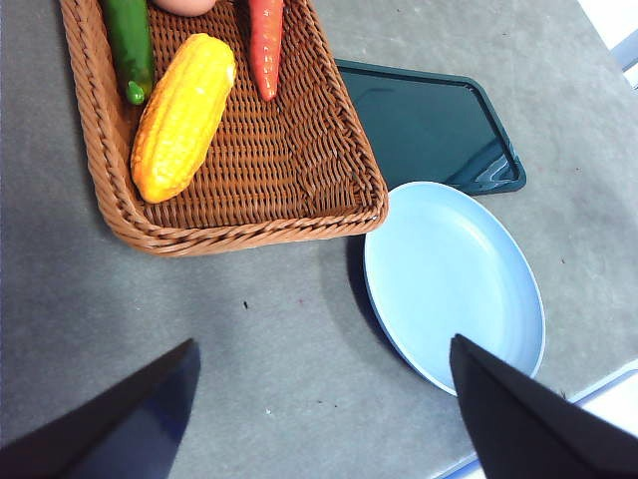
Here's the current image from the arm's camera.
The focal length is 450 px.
Which is it in the photo: is the corn at pixel [181, 117] to the left or to the right of the basket at pixel [329, 150]? -> Left
Tell me: which way should the gripper move sideways to line up with the carrot at pixel [266, 41], left or right? -> Left
which way do i move the gripper sideways to line up with the cucumber at pixel [131, 45]? -> Left
